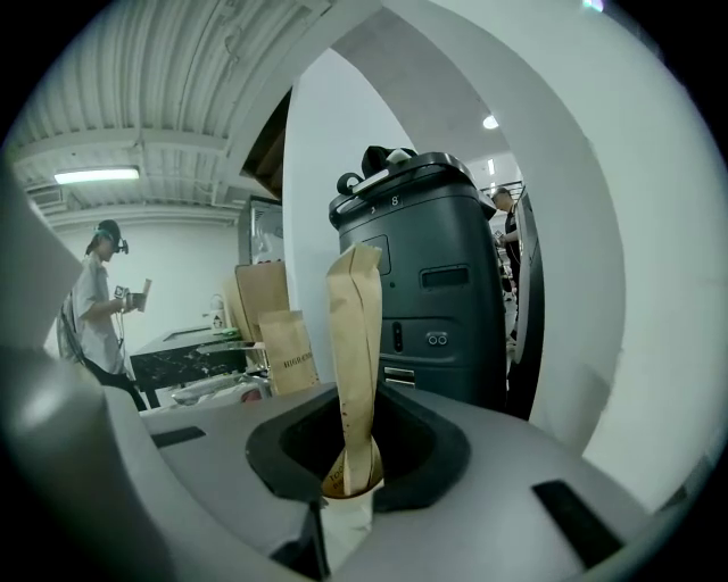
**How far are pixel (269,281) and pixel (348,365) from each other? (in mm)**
756 mm.

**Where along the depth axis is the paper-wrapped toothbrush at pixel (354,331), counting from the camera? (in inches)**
3.2 in.

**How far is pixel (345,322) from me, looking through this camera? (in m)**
0.081 m.

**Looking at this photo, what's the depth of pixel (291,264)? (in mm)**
701 mm.

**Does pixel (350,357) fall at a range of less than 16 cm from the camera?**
Yes.

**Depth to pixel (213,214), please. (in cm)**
201.9 cm.

